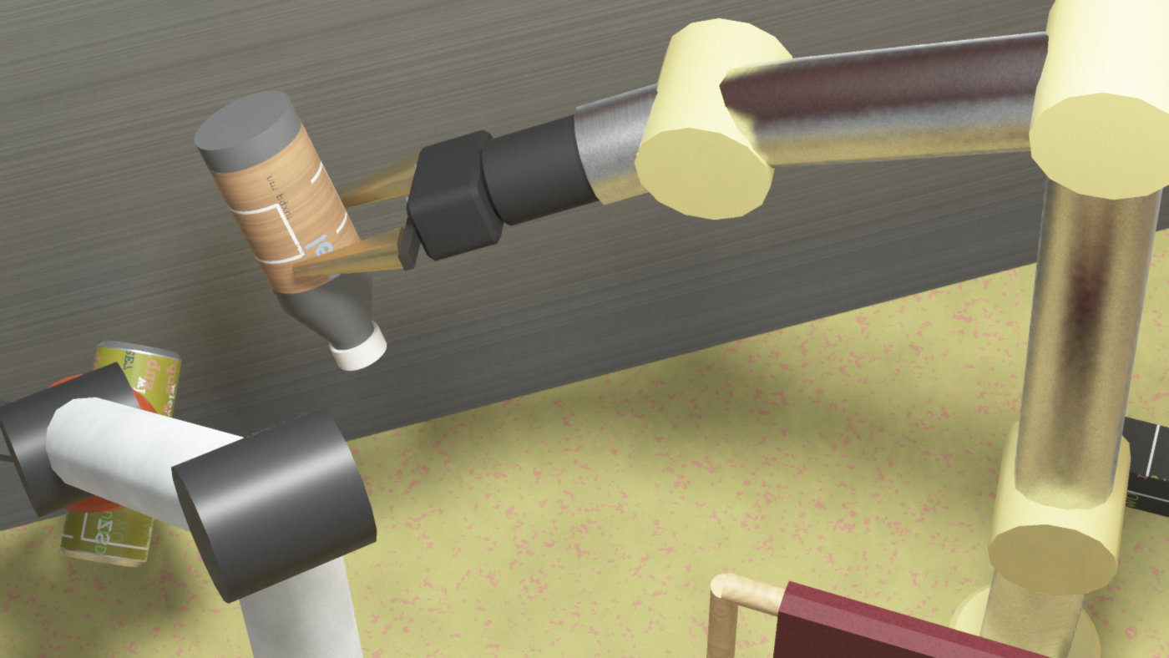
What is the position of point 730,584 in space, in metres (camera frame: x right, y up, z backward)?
(0.074, -0.130, -1.322)

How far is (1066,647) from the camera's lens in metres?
1.561

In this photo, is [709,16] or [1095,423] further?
[709,16]

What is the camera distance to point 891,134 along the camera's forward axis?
49.50 inches

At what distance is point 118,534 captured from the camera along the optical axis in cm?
156.9

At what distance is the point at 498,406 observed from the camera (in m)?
1.744

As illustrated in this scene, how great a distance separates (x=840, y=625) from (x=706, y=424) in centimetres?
43.9

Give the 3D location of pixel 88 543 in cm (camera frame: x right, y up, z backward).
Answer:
(-30.0, -12.9, -156.6)

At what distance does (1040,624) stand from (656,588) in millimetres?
261

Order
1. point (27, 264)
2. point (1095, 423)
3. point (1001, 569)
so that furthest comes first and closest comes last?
point (27, 264) → point (1001, 569) → point (1095, 423)

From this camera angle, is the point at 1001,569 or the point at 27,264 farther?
the point at 27,264

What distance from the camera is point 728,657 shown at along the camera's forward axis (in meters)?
1.375

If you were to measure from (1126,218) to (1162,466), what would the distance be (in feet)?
1.546

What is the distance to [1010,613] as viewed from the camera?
1.526 m

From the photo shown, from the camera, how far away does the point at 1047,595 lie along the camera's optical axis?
1495 millimetres

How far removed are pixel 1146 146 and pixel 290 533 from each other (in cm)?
43.0

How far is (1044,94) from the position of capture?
1.167 metres

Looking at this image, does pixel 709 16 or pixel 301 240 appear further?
pixel 709 16

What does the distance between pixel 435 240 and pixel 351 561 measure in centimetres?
35.7

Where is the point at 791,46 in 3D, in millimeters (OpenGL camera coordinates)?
(130, 178, -1629)

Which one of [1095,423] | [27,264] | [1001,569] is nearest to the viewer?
[1095,423]

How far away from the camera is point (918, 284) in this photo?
1.881m

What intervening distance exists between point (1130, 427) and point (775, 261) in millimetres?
277
